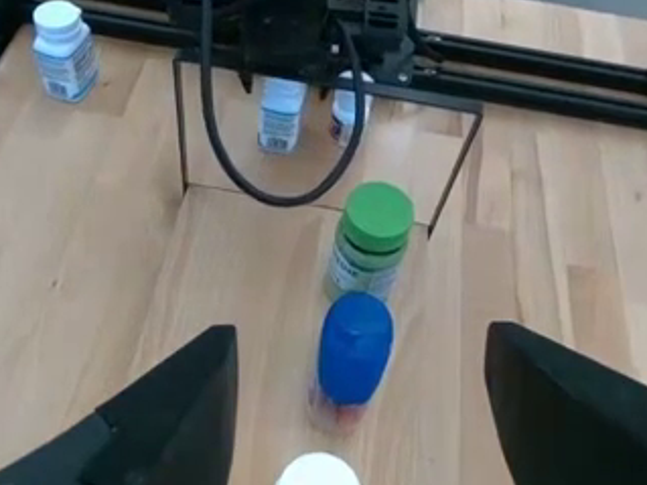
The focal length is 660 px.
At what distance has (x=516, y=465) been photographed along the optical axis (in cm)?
9.6

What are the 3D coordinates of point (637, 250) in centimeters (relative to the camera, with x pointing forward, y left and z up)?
(60.6, -28.7, -0.7)

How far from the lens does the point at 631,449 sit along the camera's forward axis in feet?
0.23

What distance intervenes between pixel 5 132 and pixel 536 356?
0.62 m

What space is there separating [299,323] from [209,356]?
391 mm

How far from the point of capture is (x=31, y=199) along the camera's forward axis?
562 millimetres

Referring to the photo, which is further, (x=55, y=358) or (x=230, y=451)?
(x=55, y=358)

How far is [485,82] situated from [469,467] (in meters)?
0.40

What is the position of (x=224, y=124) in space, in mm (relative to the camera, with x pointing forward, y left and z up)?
(641, 98, 115)

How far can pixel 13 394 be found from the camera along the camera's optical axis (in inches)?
18.36

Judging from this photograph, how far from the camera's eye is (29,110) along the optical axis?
24.43 inches

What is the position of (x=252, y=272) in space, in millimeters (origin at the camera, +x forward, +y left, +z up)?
(497, 54, -23)

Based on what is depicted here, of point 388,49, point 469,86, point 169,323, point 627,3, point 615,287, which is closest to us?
point 169,323

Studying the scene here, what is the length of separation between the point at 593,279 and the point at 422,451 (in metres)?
0.23

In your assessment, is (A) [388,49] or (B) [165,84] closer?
(A) [388,49]

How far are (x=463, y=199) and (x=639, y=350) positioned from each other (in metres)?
0.20

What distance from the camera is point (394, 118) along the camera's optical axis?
0.67 m

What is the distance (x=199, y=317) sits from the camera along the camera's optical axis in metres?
0.47

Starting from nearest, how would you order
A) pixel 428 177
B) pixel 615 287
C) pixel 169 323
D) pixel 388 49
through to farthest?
pixel 169 323
pixel 388 49
pixel 615 287
pixel 428 177

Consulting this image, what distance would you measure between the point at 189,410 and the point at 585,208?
2.023ft

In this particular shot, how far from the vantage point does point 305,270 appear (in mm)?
504

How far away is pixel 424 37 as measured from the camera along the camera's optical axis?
717 mm
